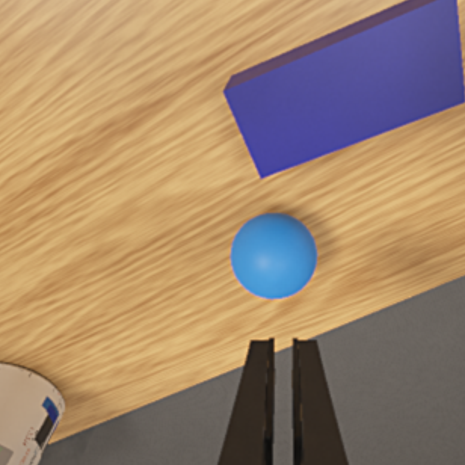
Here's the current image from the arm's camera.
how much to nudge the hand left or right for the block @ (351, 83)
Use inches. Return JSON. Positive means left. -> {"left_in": -0.9}
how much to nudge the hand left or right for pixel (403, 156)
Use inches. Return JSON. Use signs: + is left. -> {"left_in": -2.3}
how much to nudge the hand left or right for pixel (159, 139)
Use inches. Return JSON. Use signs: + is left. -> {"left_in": 2.2}
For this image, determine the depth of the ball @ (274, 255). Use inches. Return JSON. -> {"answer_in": 6.5}
